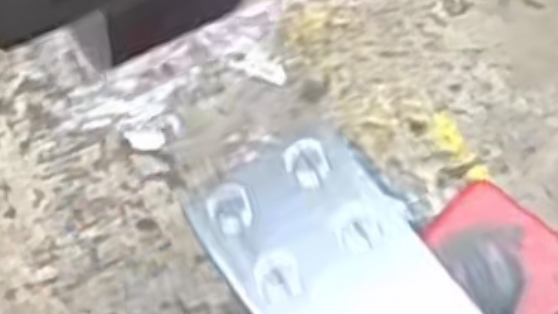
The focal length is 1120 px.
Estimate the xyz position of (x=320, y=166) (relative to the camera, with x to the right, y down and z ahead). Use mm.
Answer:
(12, 3, 323)

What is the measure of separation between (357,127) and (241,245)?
1002 millimetres

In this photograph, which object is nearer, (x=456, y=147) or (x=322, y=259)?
(x=322, y=259)

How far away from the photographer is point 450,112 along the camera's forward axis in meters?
1.326

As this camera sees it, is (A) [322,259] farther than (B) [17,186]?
No

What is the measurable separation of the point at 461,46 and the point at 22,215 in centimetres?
55.0

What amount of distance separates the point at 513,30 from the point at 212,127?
38.0 centimetres

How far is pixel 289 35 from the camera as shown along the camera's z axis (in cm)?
133.8

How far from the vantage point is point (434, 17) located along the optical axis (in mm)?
1365

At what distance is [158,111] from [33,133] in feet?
0.490

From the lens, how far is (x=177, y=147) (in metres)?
1.275

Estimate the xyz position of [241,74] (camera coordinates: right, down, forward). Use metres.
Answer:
(-0.044, -0.096, 1.310)

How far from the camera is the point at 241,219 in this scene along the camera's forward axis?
1.041 feet

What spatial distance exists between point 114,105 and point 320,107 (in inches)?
9.42

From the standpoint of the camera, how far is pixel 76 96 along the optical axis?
51.67 inches

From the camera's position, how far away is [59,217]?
4.104ft

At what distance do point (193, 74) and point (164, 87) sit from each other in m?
0.037

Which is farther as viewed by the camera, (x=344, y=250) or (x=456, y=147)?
(x=456, y=147)

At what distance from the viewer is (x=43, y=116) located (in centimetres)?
130.4

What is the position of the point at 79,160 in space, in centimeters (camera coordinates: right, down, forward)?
(-22.9, 0.4, 128.0)

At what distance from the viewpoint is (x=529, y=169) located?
1.306 metres
